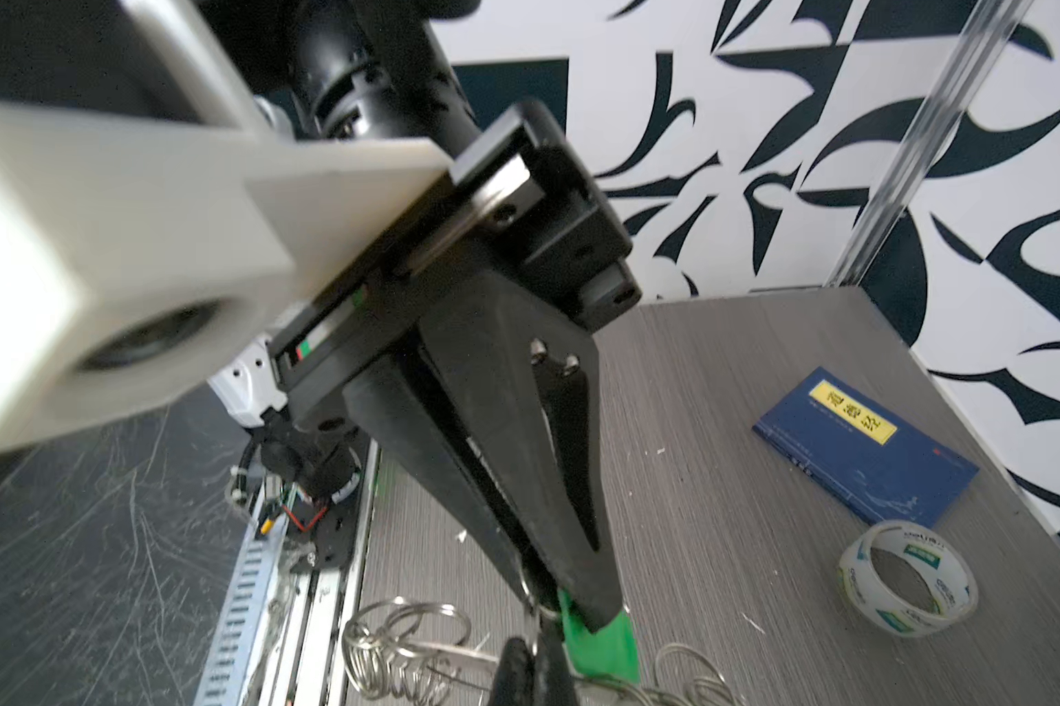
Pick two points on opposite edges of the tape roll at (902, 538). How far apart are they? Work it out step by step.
Physical span ≈ 10.0 cm
Edges: (870, 620), (947, 543)
Apparent span = sqrt((947 - 870)^2 + (620 - 543)^2) = 109 px
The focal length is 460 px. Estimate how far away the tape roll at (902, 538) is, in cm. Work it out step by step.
Depth = focal length * physical span / apparent span = 460 * 10.0 / 109 = 42.2 cm
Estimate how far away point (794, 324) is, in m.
0.670
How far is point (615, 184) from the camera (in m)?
0.636
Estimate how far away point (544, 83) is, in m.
0.539
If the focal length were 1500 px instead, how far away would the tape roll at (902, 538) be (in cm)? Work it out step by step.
Depth = focal length * physical span / apparent span = 1500 * 10.0 / 109 = 137.6 cm
